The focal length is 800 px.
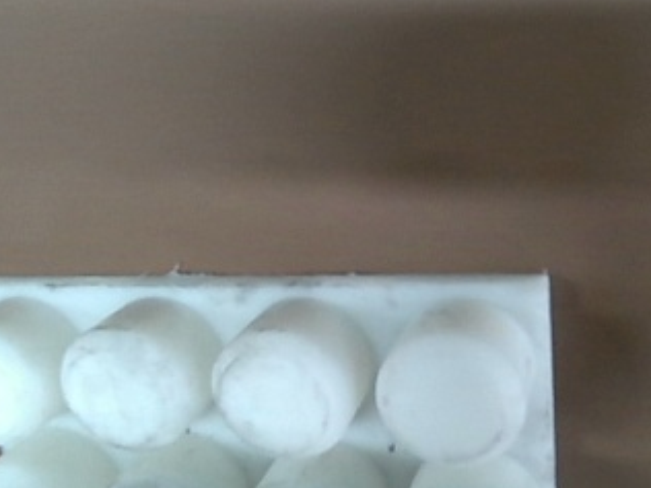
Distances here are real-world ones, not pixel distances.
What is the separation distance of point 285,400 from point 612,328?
64mm

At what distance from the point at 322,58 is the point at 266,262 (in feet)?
0.14

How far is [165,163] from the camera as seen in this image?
0.17 m

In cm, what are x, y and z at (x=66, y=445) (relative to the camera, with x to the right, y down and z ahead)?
(-5.2, 4.2, 17.3)

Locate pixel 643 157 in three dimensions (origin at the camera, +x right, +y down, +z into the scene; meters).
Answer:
(0.057, -0.016, 0.136)

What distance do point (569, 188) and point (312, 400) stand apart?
6.0cm

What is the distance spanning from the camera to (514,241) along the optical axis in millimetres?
149

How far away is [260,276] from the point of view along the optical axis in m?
0.16

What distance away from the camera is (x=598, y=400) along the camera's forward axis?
0.15 meters

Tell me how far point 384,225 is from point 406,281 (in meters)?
0.01

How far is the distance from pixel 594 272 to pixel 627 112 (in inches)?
1.21

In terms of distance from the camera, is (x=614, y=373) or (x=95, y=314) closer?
(x=614, y=373)

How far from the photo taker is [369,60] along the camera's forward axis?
14.7 centimetres

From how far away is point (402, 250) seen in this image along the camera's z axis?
15.7cm

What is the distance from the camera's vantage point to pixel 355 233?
0.16 metres

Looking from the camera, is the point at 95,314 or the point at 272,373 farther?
the point at 95,314

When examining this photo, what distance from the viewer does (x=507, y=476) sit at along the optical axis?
0.14 meters

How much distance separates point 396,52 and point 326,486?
82mm

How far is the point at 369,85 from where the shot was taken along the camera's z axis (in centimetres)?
14.9

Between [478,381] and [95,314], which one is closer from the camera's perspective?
[478,381]

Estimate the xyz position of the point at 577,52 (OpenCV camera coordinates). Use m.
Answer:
(0.044, -0.033, 0.135)
